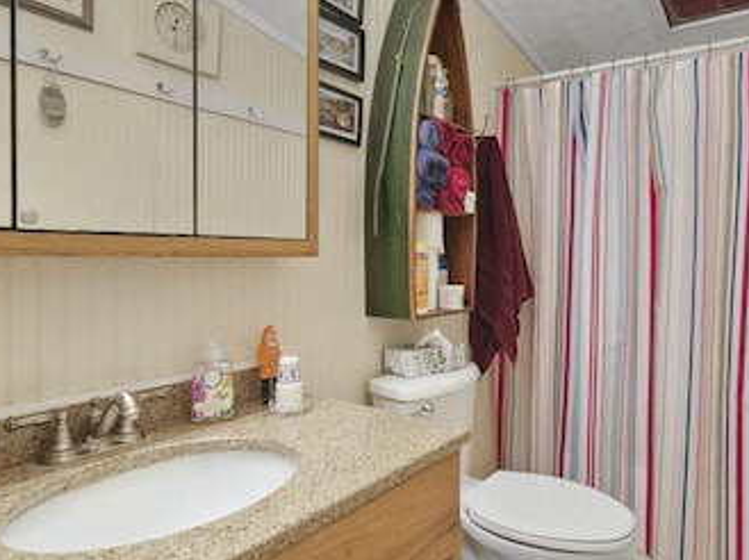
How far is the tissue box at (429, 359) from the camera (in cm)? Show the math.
Endpoints: (382, 364), (466, 360)
Physical size: about 25.0 cm
Size in pixels = sqrt((466 - 382)^2 + (364 - 360)^2) = 84 px
Focal length: about 520 px
Depth = focal length * physical size / size in pixels = 520 * 25.0 / 84 = 154.8 cm
